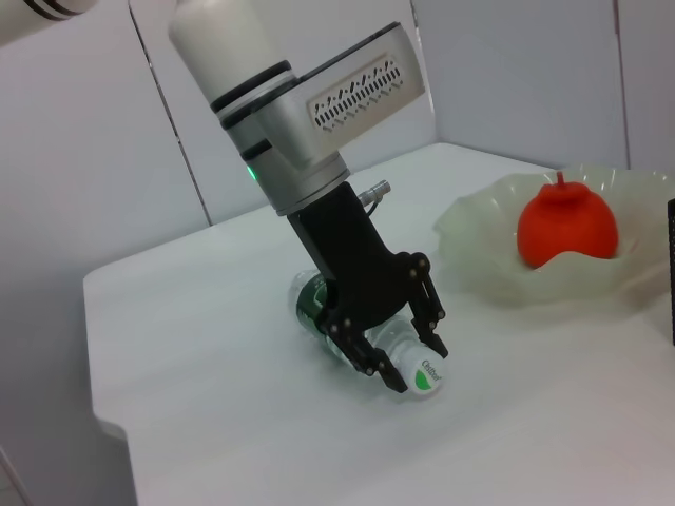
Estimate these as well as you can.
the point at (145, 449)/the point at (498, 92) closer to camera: the point at (145, 449)
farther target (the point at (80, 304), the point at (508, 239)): the point at (80, 304)
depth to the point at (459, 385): 477 mm
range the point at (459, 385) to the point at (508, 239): 217 mm
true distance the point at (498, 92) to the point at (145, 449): 651 mm
